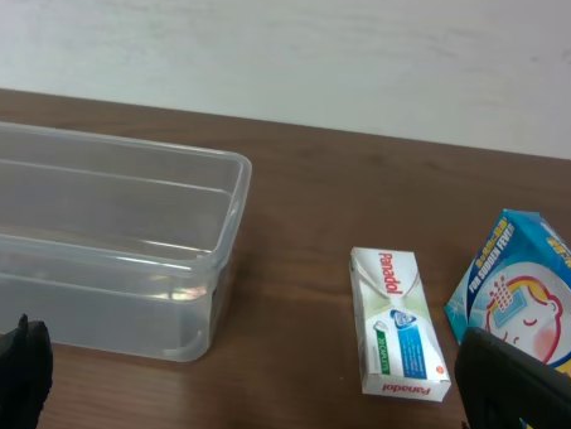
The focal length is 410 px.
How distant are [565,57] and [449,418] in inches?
19.25

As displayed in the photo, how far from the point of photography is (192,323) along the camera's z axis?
24.7 cm

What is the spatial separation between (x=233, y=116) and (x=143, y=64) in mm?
146

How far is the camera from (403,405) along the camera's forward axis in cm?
27.0

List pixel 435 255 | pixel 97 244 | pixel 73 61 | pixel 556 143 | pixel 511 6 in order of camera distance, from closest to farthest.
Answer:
pixel 97 244
pixel 435 255
pixel 511 6
pixel 73 61
pixel 556 143

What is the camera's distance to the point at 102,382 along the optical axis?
0.25m

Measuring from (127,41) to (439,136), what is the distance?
0.46m

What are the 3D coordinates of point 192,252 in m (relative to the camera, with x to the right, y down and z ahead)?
(-0.084, 0.034, 0.362)

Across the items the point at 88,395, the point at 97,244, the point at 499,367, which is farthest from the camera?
the point at 97,244

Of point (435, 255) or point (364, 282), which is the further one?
point (435, 255)

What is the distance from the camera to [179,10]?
50.8 centimetres

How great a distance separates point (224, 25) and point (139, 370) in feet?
1.42

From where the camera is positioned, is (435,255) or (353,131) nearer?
(435,255)

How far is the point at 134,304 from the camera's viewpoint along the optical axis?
0.24m

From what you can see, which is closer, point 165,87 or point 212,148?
point 212,148

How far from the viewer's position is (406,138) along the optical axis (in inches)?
24.21

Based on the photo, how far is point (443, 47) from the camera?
535 millimetres

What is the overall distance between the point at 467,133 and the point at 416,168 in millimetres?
120

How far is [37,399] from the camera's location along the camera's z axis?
3.39 inches

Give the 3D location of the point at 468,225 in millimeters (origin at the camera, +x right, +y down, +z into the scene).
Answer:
(193, 11, 450)

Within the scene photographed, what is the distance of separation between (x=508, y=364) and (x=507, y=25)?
0.56m

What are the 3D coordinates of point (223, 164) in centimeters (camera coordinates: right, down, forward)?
(-4.8, -3.9, 31.4)

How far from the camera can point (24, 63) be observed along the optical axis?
0.56 metres
